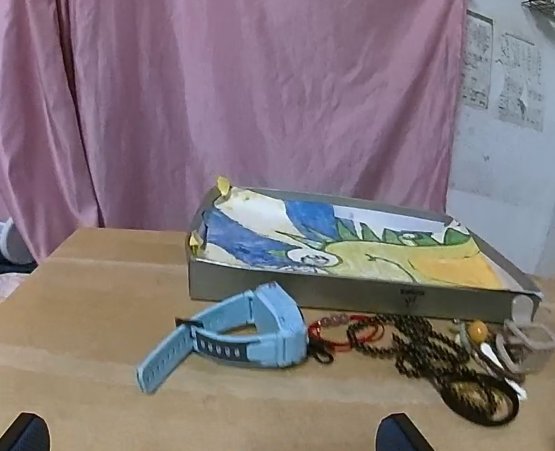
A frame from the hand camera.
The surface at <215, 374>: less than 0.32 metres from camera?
Yes.
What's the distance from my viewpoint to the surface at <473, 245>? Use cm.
47.6 centimetres.
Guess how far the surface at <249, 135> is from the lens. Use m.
0.930 metres.
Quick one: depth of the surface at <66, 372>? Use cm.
20.2 centimetres.
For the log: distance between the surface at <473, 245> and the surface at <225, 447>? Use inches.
16.9 inches.
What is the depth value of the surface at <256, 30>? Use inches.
33.2 inches.
